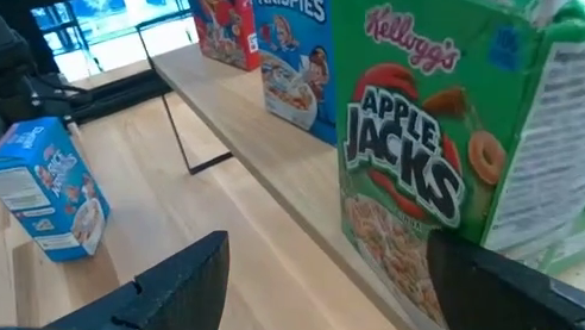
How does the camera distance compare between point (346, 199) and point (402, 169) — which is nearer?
point (402, 169)

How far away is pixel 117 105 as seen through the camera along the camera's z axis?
62.9 cm

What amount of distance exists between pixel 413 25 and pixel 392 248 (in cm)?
8.1

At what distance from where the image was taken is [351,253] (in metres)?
0.176

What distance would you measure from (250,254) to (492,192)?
1.004 feet

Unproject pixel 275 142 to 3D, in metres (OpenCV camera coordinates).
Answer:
(-0.011, -0.014, 0.251)

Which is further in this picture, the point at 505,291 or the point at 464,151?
the point at 464,151

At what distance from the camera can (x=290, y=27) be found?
0.719 feet

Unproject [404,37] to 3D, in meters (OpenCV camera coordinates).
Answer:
(0.028, -0.032, 0.096)

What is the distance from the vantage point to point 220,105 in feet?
0.976

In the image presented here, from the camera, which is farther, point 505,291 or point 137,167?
point 137,167

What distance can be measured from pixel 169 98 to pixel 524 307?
0.641 m

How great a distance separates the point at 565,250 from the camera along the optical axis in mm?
137

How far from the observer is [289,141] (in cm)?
25.0

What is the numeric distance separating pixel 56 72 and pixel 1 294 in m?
0.717

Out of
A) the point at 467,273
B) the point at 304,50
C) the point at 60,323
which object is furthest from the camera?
the point at 304,50

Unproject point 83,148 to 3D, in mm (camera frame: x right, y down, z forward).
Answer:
(-297, -23, 551)

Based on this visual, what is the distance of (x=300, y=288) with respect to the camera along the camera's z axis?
333 millimetres

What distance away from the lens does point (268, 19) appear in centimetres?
23.2

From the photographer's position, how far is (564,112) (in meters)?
0.077

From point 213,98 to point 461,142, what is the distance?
0.245 meters

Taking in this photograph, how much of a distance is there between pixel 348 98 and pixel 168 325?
9.2 cm

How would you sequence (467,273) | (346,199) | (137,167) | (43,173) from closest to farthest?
(467,273), (346,199), (43,173), (137,167)
